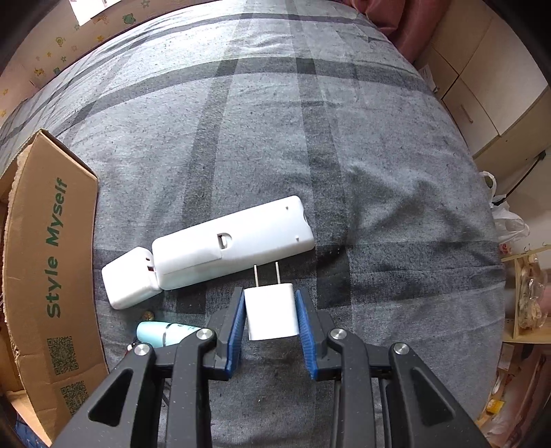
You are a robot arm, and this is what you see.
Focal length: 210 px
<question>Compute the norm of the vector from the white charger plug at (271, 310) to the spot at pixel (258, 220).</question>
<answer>It's about 3.0 inches.</answer>
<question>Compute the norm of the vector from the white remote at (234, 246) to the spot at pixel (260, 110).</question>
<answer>It's about 6.3 inches.</answer>
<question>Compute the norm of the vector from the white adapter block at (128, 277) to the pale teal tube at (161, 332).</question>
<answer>It's about 2.1 inches.</answer>
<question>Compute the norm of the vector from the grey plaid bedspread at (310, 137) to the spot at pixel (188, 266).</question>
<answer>It's about 6.5 inches.</answer>
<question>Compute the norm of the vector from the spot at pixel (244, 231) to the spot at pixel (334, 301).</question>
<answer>It's about 3.5 inches.</answer>
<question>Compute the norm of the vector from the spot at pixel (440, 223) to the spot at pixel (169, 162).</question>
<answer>It's about 11.3 inches.</answer>
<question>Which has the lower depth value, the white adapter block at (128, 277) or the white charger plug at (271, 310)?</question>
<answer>The white charger plug, by the look of it.</answer>
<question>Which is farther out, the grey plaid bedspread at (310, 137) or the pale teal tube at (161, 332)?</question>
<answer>I think the grey plaid bedspread.</answer>
